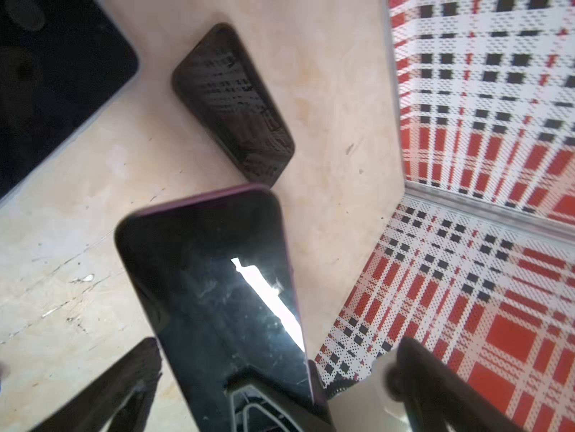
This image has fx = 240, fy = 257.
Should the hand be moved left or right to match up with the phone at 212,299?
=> left
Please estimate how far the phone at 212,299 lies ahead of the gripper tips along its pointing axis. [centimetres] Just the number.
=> 2.0
